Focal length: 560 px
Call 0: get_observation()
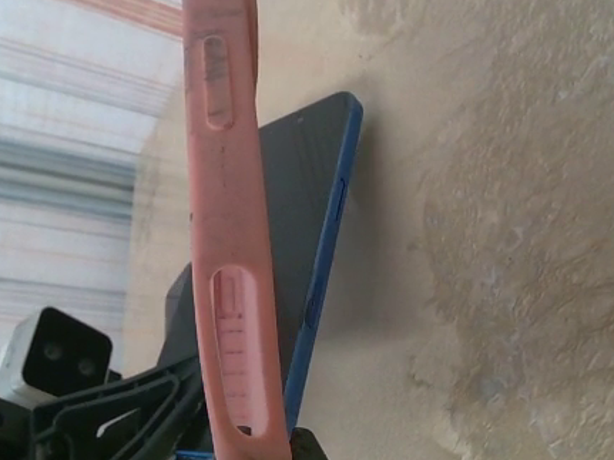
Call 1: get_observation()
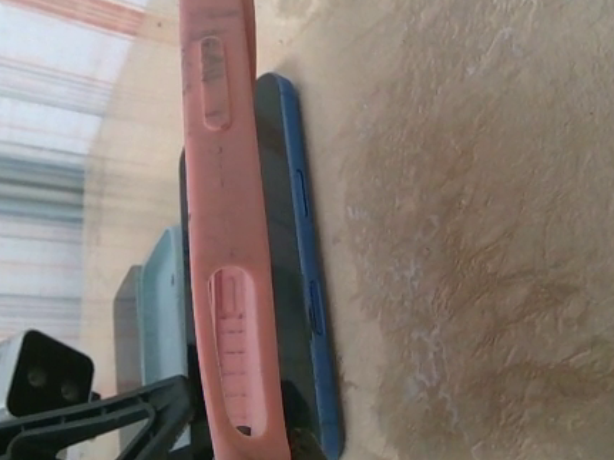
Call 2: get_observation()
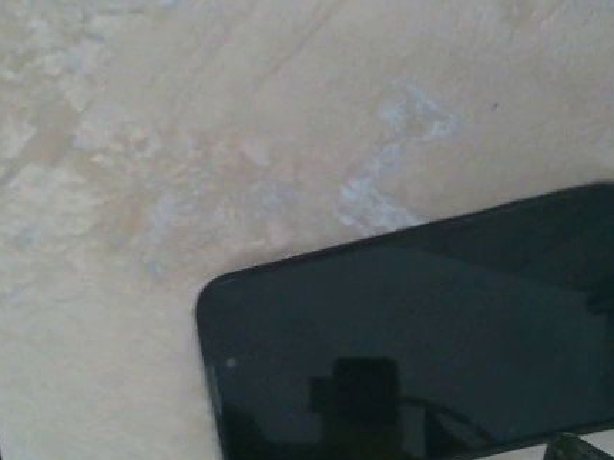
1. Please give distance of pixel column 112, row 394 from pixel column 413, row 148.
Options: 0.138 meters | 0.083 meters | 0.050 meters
0.138 meters
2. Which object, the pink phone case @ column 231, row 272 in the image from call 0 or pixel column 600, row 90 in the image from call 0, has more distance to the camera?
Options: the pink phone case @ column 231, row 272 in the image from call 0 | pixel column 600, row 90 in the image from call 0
pixel column 600, row 90 in the image from call 0
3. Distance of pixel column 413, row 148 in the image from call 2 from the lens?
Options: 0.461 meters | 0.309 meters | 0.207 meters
0.207 meters
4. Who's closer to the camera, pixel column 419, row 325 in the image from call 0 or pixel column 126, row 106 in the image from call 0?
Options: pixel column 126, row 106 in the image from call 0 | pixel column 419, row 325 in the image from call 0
pixel column 419, row 325 in the image from call 0
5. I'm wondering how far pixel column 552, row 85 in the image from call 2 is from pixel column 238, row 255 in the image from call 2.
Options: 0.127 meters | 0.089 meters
0.127 meters
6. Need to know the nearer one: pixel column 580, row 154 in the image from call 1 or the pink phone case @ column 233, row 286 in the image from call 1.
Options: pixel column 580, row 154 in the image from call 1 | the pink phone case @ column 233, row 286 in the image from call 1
the pink phone case @ column 233, row 286 in the image from call 1
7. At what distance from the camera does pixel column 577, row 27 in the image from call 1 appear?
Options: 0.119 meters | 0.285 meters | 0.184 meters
0.119 meters
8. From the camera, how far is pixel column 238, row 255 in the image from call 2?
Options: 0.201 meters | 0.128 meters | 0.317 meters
0.201 meters
